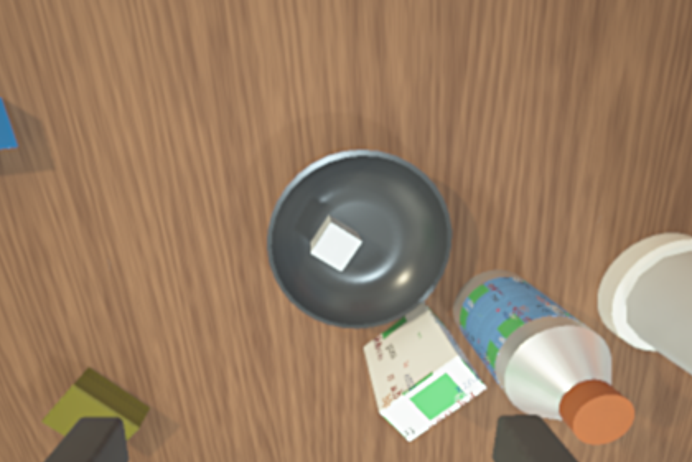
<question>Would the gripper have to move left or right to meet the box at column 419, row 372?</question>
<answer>Confirmed: right.</answer>
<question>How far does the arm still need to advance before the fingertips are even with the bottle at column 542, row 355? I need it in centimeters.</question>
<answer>13.0 cm from the fingertips.</answer>
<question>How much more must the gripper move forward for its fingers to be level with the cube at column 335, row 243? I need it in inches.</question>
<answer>Still 7.8 in.</answer>
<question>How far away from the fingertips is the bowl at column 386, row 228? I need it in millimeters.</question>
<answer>230 mm, roughly.</answer>
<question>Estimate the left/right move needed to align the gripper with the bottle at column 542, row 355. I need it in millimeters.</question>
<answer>Estimate: 127 mm right.</answer>
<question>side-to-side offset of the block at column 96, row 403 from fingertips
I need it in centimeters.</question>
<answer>16.5 cm left to line up with the block at column 96, row 403.</answer>
